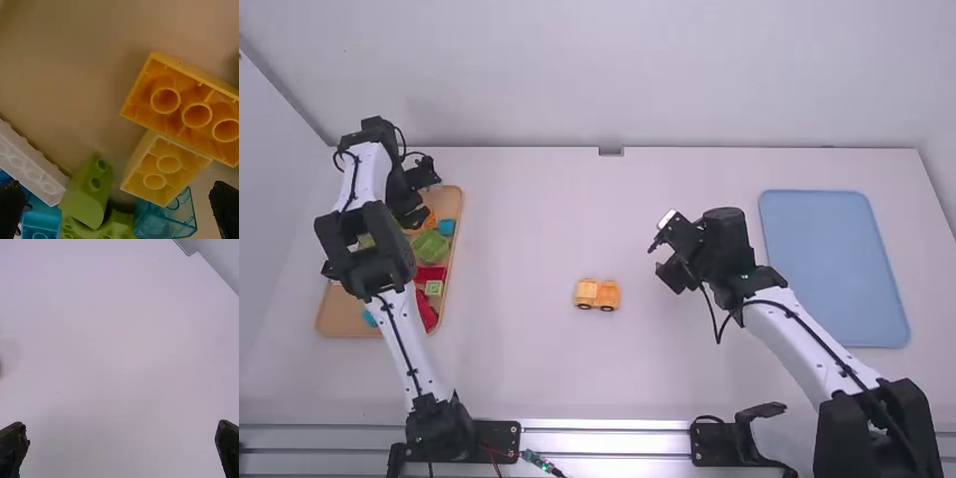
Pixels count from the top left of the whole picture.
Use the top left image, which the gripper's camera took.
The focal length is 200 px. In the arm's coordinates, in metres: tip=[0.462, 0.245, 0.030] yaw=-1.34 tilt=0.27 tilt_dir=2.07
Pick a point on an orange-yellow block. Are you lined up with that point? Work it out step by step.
Orange-yellow block: at (185, 124)
Where the gripper would land: (132, 141)
Error right in the image ≈ 0.029 m
Error up in the image ≈ 0.030 m
Image right, in the arm's axes = (cos(yaw), sin(yaw)) = (cos(-1.34), sin(-1.34)) = (0.229, -0.973)
Image up, in the arm's axes = (-sin(yaw), cos(yaw)) = (0.973, 0.229)
Move = error right × image right + error up × image up = 0.029 × (0.229, -0.973) + 0.030 × (0.973, 0.229) = (0.036, -0.021) m
Goal = tip + move = (0.462, 0.245) + (0.036, -0.021) = (0.498, 0.224) m
Distance to move = √(0.036² + (-0.021)²) = 0.042 m
Lined up (within 0.02 m)? 0.042 ≥ 0.02, so no
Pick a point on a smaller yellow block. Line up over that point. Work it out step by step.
Smaller yellow block: at (175, 182)
Where the gripper would land: (132, 141)
Error right in the image ≈ 0.030 m
Error up in the image ≈ -0.011 m
Image right, in the arm's axes = (cos(yaw), sin(yaw)) = (cos(-1.34), sin(-1.34)) = (0.229, -0.973)
Image up, in the arm's axes = (-sin(yaw), cos(yaw)) = (0.973, 0.229)
Move = error right × image right + error up × image up = 0.030 × (0.229, -0.973) + (-0.011) × (0.973, 0.229) = (-0.004, -0.032) m
Goal = tip + move = (0.462, 0.245) + (-0.004, -0.032) = (0.458, 0.213) m
Distance to move = √((-0.004)² + (-0.032)²) = 0.032 m
Lined up already (within 0.02 m)? 0.032 ≥ 0.02, so no
